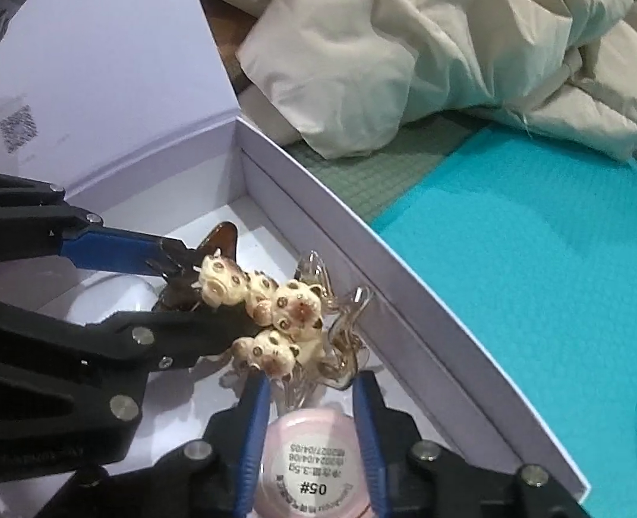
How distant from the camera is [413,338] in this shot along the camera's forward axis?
4.91 inches

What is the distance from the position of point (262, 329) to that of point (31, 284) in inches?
5.65

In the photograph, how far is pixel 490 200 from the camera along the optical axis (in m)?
0.224

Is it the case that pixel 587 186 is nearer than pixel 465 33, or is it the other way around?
pixel 465 33

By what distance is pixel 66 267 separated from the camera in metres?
0.167

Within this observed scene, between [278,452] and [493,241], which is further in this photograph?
[493,241]

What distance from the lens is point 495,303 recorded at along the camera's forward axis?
7.01 inches

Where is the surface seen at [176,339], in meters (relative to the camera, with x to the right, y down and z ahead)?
(-0.043, 0.024, 0.103)

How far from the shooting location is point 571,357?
6.24 inches

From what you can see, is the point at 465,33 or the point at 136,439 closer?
the point at 136,439

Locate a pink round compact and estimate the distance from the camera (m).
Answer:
[313,474], 0.104 m

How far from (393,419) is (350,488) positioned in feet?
0.110

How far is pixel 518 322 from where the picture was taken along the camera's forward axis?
0.171m

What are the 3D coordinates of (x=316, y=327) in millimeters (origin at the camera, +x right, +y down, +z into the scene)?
(-1, 24, 126)

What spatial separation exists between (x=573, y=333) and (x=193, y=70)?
247 millimetres

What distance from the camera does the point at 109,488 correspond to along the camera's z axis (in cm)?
5.8

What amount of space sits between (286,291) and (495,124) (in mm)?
265

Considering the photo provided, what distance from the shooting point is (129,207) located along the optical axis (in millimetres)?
174
